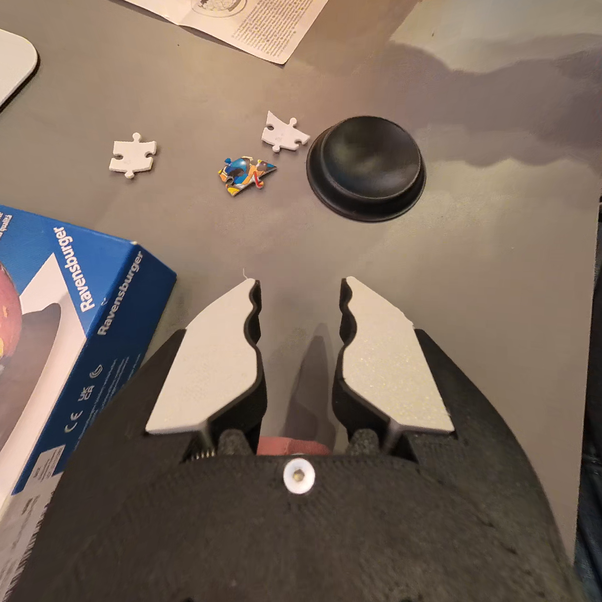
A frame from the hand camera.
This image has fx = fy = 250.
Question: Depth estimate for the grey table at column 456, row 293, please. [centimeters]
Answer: 17.2cm.

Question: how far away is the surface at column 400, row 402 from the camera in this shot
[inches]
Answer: 2.6in.

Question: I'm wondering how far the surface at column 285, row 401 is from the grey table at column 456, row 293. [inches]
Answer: 5.3in.

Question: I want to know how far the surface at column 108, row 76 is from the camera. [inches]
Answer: 8.1in.

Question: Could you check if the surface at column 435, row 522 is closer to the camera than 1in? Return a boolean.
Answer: False

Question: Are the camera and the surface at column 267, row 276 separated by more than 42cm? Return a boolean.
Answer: False

